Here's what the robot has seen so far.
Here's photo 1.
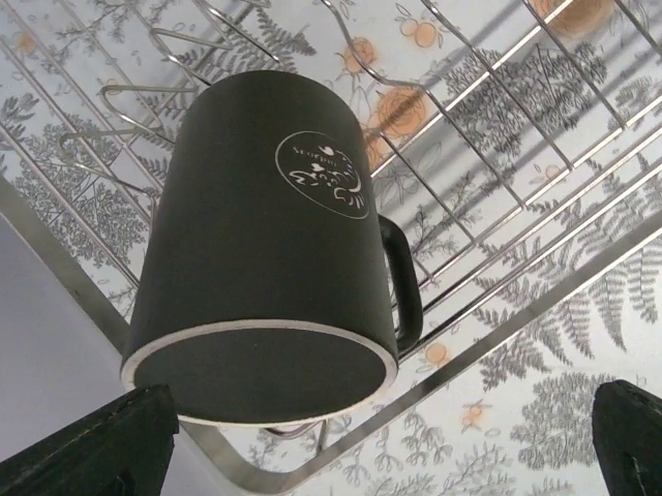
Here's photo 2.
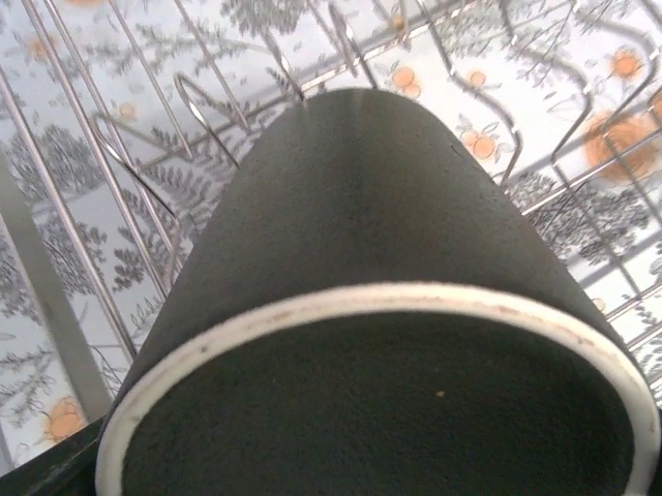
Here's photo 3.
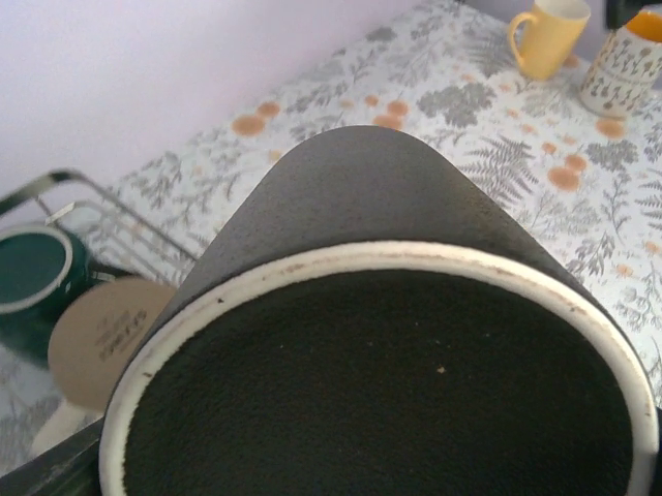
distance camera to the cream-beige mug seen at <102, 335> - 301 millimeters.
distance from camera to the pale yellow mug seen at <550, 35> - 606 millimeters.
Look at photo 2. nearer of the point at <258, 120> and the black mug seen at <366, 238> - The black mug seen at <366, 238>.
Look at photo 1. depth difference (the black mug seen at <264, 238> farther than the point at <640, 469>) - 51 millimeters.
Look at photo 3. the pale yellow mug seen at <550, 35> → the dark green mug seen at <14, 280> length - 680 millimeters.
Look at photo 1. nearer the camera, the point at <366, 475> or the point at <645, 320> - The point at <645, 320>.
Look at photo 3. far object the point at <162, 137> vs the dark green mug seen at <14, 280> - The point at <162, 137>.
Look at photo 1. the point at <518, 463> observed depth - 267 millimeters.
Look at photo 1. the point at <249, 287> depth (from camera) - 115 millimeters.
